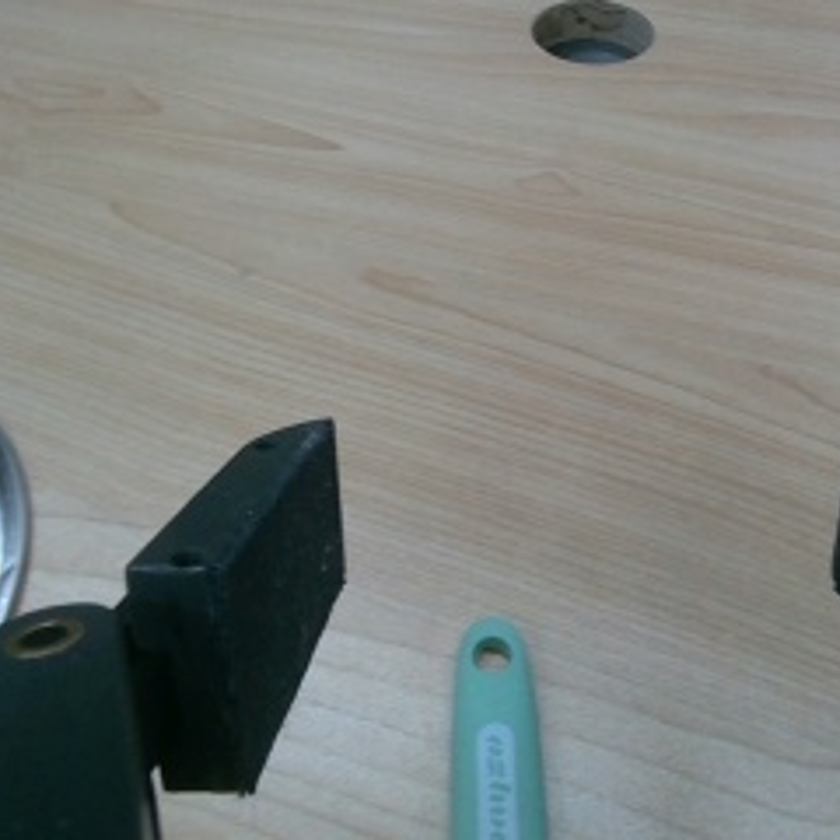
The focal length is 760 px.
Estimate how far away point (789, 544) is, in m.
0.18
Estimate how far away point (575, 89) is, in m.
0.28
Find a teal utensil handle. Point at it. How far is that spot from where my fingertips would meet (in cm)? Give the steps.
Where the fingertips would meet: pixel (587, 463), depth ≈ 11.2 cm
Teal utensil handle: pixel (505, 687), depth ≈ 15.3 cm
Forward = object depth − fingertip depth = 15.3 − 11.2 = 4.1 cm
Right of the fingertips ≈ -1.3 cm
Down from the fingertips ≈ 4.8 cm
Straight-line distance = √(forward² + right² + down²) = √(4.1² + (-1.3)² + 4.8²) = 6.4 cm
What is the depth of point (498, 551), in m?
0.18
